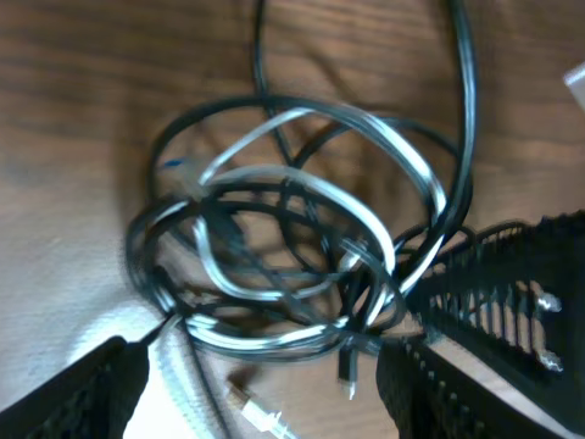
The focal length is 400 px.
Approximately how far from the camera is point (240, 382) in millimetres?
208

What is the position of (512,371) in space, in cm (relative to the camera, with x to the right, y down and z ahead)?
(7.7, 5.3, 14.4)

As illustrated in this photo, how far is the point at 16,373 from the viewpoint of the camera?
160mm

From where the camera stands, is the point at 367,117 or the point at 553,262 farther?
the point at 367,117

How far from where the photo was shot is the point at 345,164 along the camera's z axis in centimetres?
22.0

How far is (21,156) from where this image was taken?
151 mm

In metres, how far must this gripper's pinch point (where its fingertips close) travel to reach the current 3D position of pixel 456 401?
0.04

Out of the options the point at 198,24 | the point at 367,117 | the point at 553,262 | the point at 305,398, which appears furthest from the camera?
the point at 305,398

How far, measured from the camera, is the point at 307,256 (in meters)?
0.21

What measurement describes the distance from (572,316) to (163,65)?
6.98 inches

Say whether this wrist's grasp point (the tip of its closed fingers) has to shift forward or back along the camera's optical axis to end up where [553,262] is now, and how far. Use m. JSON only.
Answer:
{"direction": "forward", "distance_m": 0.031}

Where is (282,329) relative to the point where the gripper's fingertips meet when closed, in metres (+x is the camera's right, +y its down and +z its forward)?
(0.002, 0.025, 0.115)

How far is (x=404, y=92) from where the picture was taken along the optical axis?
0.23 m

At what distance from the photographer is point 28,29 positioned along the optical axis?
14.7cm

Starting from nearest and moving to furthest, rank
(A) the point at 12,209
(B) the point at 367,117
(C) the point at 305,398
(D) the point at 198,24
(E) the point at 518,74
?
(A) the point at 12,209
(D) the point at 198,24
(B) the point at 367,117
(C) the point at 305,398
(E) the point at 518,74

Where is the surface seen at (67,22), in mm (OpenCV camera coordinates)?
(-91, -80, 153)

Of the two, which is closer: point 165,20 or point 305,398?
point 165,20

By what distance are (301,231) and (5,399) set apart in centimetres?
15.4

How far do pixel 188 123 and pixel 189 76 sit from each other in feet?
0.07

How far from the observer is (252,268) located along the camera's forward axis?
0.19m

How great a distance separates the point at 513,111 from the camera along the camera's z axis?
0.27m

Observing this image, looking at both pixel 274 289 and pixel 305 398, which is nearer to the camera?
pixel 274 289

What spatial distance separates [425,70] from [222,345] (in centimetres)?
19.2

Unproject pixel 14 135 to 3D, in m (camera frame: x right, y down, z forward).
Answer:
(-0.111, -0.033, 0.149)

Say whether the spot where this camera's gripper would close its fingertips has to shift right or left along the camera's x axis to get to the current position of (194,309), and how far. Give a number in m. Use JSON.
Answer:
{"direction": "left", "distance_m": 0.039}

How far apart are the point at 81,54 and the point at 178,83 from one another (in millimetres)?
41

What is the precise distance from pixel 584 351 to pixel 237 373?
14.9cm
